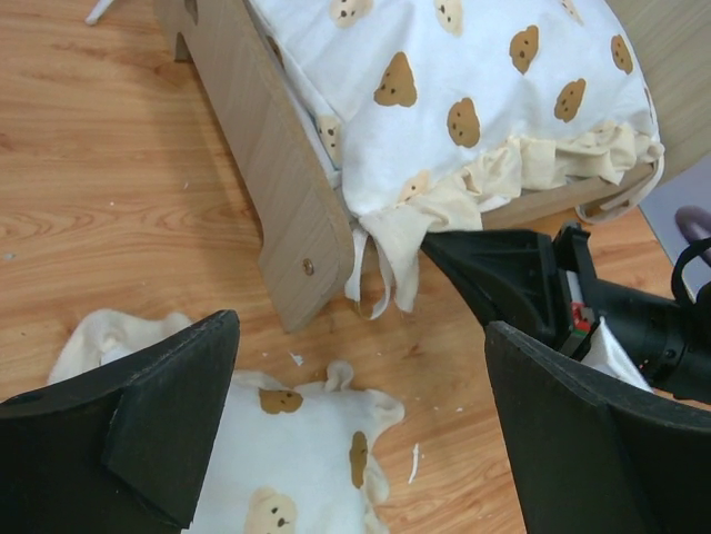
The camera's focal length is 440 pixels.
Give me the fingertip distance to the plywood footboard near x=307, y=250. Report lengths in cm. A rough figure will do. about 16 centimeters
